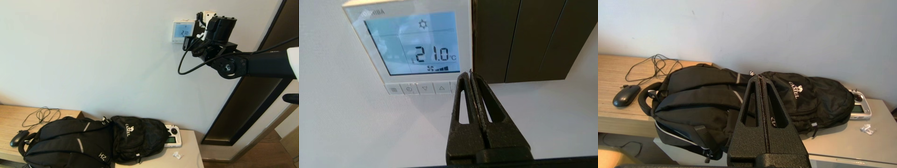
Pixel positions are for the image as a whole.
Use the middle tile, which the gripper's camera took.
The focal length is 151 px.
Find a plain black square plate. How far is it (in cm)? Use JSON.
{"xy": [497, 39], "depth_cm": 11.3}
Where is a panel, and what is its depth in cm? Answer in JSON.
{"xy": [411, 46], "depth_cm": 11.7}
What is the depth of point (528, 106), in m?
0.176
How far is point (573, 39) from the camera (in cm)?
11.2
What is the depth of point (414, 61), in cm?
12.5
